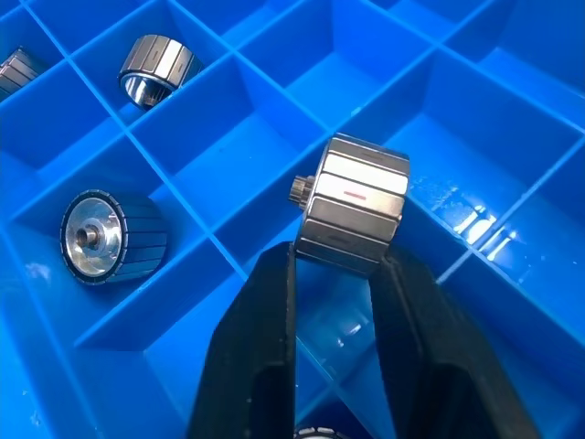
Q1. Has the spot at pixel (464, 46) got more than 2 inches of space between it and the camera?
A1. yes

Q2. What's the depth to the spot at pixel (393, 229) in inches? Just the number.
A2. 3.3

Q3. Tell me: the spot at pixel (65, 147) or the spot at pixel (11, 326), which is nearer the camera?
A3. spot at pixel (11, 326)

Q4. How much larger is the depth of the spot at pixel (216, 58) than that of the spot at pixel (334, 221) in inches? Just the number.
A4. 2.6

Q5. does the spot at pixel (97, 409) sit further than 3 inches away from the lens
A5. yes

Q6. Roughly how far is the spot at pixel (216, 58) from the spot at pixel (464, 46) in the actual scene in inches? Just the number.
A6. 3.9

